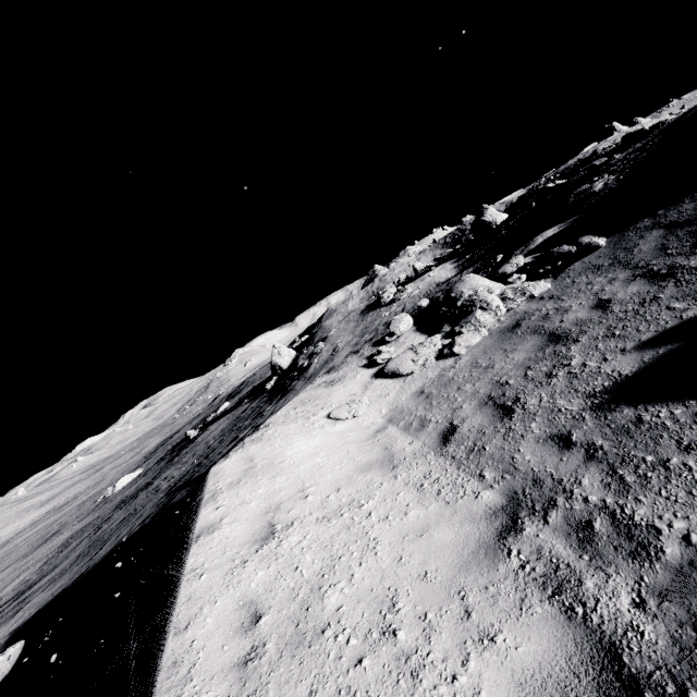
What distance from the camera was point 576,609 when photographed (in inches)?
106

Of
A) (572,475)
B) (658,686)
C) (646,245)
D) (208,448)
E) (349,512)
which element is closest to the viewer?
(658,686)

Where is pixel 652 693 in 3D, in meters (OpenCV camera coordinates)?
(1.81, 2.05, 2.07)

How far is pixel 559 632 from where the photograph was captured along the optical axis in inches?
102

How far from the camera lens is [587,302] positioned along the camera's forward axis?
7.42 metres

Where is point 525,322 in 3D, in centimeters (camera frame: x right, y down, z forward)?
(426, -62, 840)

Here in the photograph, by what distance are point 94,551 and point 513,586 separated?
34.7 m

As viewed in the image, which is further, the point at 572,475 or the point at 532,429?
the point at 532,429

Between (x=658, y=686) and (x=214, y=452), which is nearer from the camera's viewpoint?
(x=658, y=686)

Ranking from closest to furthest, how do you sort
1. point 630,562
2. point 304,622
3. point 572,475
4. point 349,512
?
point 630,562 < point 304,622 < point 572,475 < point 349,512

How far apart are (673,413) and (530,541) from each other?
2.20 metres

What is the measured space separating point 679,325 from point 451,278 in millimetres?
26020

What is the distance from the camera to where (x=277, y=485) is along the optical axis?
20.5ft

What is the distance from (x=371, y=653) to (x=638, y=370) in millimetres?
4760

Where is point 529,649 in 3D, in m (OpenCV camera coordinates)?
(1.32, 2.19, 2.53)

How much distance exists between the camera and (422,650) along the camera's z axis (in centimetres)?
277

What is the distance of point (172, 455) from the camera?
4834 cm

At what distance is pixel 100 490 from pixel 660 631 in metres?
83.4

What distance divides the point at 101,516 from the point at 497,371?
49388 mm

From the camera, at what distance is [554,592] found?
288 cm

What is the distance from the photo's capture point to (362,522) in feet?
15.3

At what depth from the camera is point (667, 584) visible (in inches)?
104
